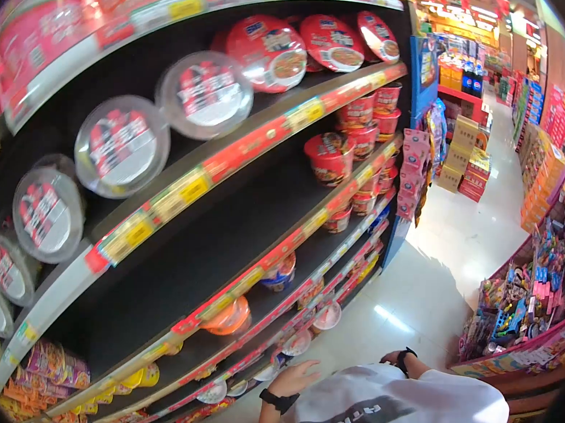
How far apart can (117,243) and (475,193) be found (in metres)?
2.496

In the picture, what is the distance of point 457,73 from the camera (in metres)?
1.200

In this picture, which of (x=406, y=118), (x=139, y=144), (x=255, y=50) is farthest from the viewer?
(x=406, y=118)

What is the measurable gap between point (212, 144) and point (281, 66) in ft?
0.854

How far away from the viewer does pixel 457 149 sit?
1510mm

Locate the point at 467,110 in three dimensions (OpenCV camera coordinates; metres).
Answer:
(1.851, -0.992, 1.441)

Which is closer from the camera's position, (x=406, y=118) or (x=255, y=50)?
(x=255, y=50)

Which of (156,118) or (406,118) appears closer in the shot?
(156,118)

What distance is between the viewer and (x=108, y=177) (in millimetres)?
228

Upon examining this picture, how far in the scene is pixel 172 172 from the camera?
0.263 meters

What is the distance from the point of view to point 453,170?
5.479ft

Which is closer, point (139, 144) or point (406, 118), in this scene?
point (139, 144)

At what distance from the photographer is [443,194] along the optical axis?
1.757 meters

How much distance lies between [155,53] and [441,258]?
6.741 feet

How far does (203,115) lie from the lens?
283 millimetres

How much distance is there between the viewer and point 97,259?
0.708ft

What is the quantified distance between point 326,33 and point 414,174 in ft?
2.058

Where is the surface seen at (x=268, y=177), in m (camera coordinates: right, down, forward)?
(-0.046, -0.112, 0.722)

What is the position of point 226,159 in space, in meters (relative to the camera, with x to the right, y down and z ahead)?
(-0.078, -0.073, 0.296)

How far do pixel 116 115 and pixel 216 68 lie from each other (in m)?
0.162

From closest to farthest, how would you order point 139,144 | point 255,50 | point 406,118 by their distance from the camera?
point 139,144, point 255,50, point 406,118

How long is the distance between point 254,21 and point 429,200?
209.9cm

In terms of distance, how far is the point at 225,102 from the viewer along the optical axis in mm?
297
